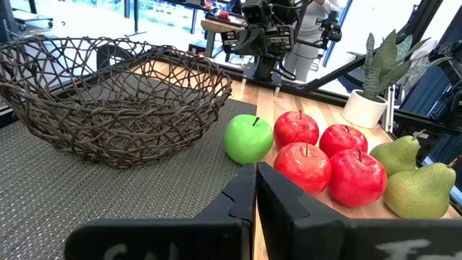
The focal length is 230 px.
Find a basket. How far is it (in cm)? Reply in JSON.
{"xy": [119, 98], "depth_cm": 46.8}
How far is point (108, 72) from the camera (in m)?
0.53
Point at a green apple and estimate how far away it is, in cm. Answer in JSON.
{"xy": [247, 132], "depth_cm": 35.3}
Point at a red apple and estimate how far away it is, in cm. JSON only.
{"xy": [302, 163], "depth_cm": 30.9}
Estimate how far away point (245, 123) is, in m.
0.37
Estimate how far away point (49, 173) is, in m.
0.28
